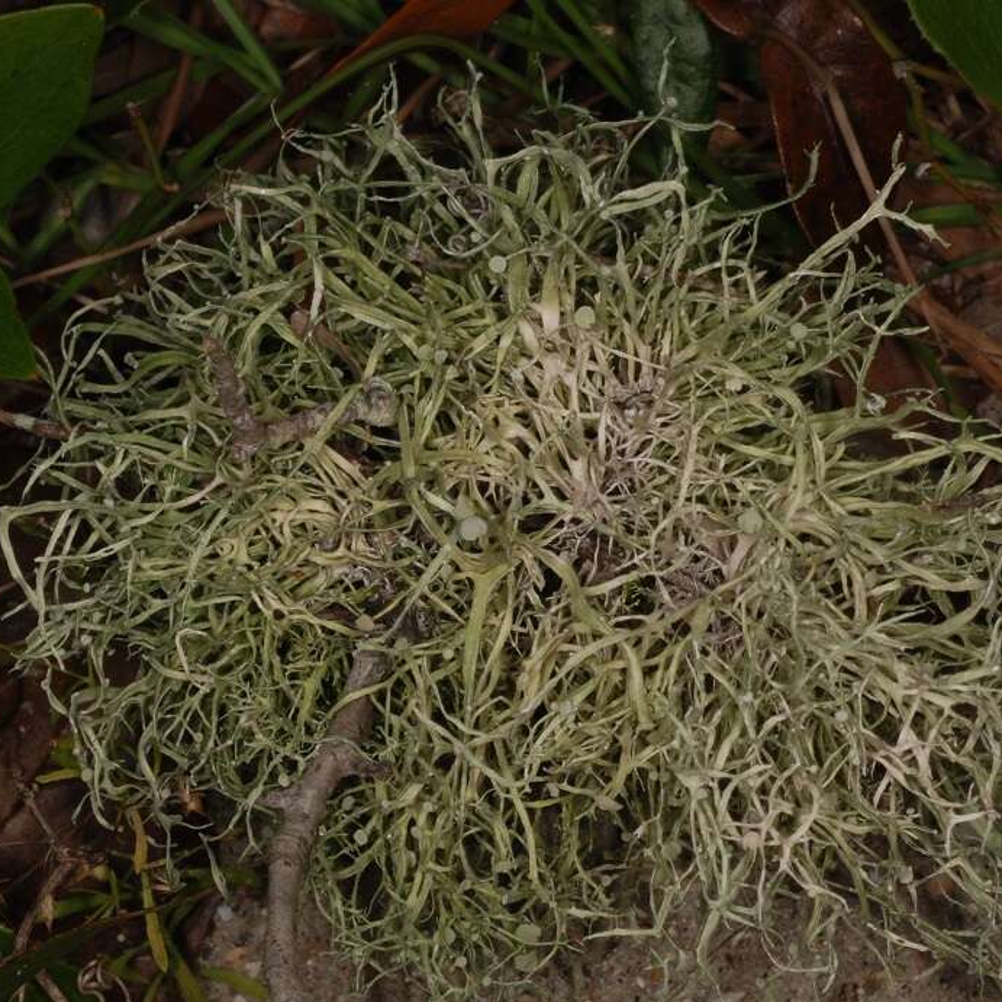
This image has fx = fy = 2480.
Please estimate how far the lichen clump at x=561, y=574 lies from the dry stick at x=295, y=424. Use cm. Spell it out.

Four centimetres.

